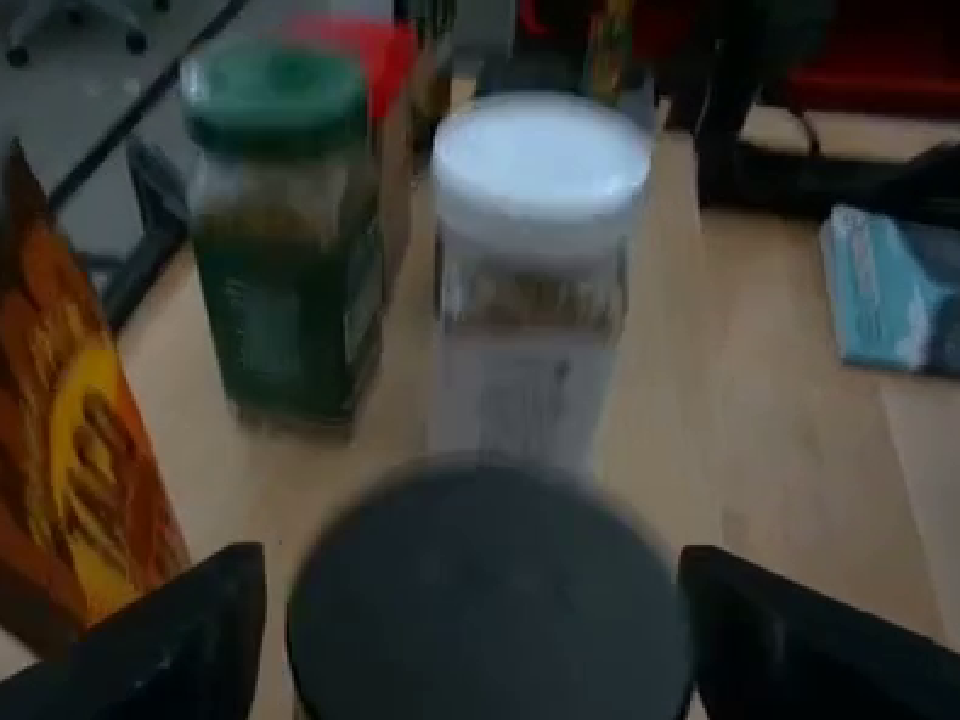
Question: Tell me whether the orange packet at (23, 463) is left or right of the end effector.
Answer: Easy: left.

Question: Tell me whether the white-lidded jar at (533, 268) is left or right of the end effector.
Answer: Easy: right.

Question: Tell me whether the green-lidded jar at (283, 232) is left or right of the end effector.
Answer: Easy: left.

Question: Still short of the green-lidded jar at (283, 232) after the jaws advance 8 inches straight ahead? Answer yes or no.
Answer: No.

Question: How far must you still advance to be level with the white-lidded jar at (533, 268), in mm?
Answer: 66 millimetres ahead.

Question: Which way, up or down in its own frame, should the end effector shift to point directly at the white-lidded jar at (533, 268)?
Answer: Shift up.

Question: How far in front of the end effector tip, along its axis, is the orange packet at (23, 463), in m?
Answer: 0.014 metres ahead.

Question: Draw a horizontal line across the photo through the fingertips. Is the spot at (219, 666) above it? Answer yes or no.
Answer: No.

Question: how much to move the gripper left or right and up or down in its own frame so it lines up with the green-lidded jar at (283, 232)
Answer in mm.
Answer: The gripper should go 40 millimetres left and 39 millimetres up.

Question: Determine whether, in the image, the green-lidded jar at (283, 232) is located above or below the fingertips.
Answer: The green-lidded jar at (283, 232) appears above the fingertips in the image.

